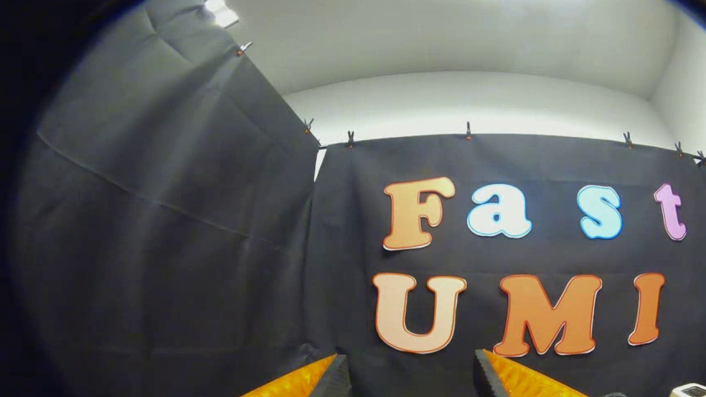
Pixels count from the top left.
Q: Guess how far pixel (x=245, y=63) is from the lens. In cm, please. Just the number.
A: 76.7
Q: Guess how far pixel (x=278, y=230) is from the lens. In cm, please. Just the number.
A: 91.5
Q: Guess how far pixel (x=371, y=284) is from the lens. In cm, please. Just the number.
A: 91.3
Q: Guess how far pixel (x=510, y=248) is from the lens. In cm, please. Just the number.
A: 74.7
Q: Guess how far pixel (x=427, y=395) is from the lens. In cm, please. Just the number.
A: 60.8
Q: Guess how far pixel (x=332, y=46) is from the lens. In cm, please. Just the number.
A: 226.0
